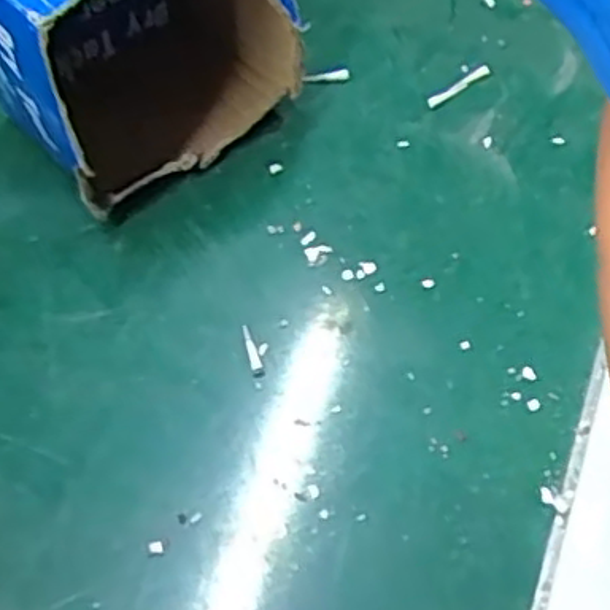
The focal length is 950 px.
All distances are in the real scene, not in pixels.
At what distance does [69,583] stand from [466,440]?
0.183 meters

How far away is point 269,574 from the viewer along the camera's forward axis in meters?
0.409

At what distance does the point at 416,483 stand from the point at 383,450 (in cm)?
2.2

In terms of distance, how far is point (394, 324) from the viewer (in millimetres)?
468

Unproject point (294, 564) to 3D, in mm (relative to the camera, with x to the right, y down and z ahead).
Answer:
(-4, 110, 411)

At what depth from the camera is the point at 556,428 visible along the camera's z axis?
1.428ft

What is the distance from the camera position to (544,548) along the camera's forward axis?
411 millimetres

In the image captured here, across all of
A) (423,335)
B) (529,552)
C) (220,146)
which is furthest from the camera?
(220,146)

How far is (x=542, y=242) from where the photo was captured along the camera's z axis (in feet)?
1.605

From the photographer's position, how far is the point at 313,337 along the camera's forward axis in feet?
1.526

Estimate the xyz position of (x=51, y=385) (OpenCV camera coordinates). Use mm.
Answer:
(-120, 38, 463)

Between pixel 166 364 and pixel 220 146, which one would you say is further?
pixel 220 146

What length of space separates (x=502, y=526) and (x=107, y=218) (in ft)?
0.821

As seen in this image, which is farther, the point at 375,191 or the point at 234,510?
the point at 375,191

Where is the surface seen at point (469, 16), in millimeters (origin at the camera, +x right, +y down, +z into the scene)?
(101, -177, 571)

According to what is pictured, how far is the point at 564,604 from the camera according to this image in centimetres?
38.5

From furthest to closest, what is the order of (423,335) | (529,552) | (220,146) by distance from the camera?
(220,146) > (423,335) > (529,552)

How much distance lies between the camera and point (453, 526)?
41.4 cm

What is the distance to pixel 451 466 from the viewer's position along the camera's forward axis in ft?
1.409

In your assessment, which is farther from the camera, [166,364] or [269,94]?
[269,94]

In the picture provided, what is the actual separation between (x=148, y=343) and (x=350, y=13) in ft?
0.813

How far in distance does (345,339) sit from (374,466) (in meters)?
0.066

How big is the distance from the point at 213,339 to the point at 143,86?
182mm
